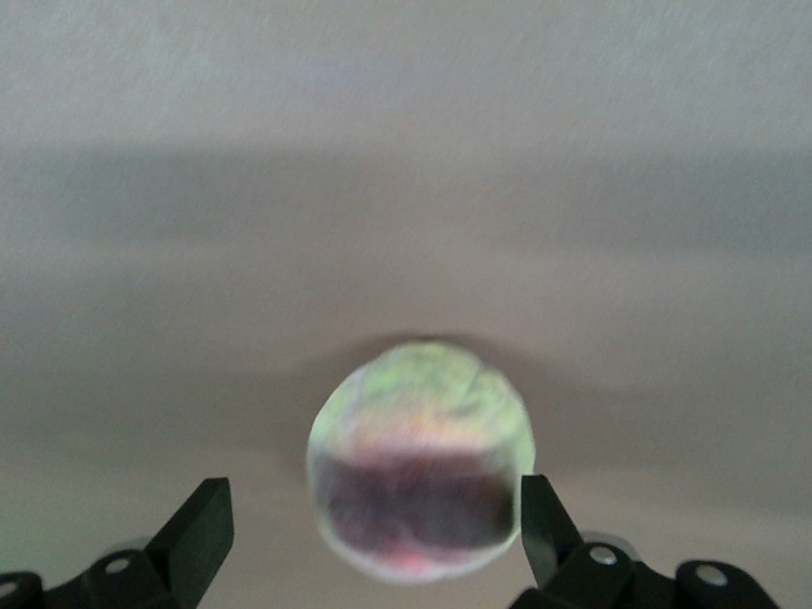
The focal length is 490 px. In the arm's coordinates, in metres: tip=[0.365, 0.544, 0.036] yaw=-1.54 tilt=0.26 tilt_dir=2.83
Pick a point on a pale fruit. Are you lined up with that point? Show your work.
Pale fruit: pixel (420, 462)
Spot straight below the gripper: (376, 485)
Error right in the image ≈ 0.016 m
Error up in the image ≈ 0.020 m
Image right, in the arm's axes = (cos(yaw), sin(yaw)) = (cos(-1.54), sin(-1.54)) = (0.031, -1.000)
Image up, in the arm's axes = (-sin(yaw), cos(yaw)) = (1.000, 0.031)
Move = error right × image right + error up × image up = 0.016 × (0.031, -1.000) + 0.020 × (1.000, 0.031) = (0.020, -0.015) m
Goal = tip + move = (0.365, 0.544) + (0.020, -0.015) = (0.385, 0.529) m
Length of the move = √(0.020² + (-0.015)²) = 0.025 m
Lined up (within 0.02 m)? 0.025 ≥ 0.02, so no
